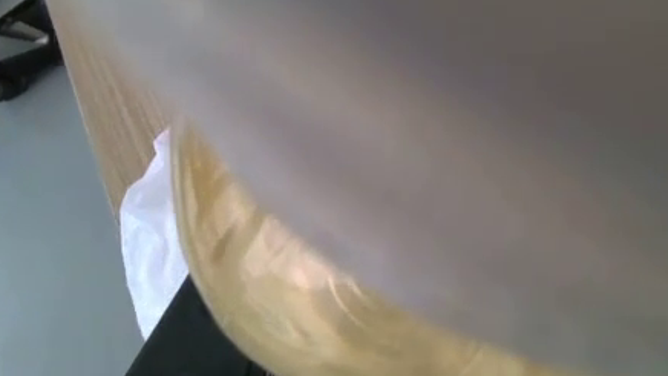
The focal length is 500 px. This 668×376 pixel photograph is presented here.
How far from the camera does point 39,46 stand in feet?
4.97

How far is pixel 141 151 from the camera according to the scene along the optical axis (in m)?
0.31

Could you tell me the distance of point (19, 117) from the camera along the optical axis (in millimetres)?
1525

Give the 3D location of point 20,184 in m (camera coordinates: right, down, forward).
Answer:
(-0.814, -0.010, 1.396)

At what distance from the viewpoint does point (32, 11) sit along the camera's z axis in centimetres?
144.4

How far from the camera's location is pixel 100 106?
34.3cm

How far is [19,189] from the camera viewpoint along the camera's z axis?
1392 millimetres

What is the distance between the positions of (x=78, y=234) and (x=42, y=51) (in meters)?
0.62

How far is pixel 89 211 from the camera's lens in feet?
4.24

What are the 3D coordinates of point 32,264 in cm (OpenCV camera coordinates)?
(-70.7, 18.0, 126.7)

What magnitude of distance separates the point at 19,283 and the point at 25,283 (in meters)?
0.02

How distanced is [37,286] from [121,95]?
1.09 metres

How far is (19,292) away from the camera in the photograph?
1241 mm
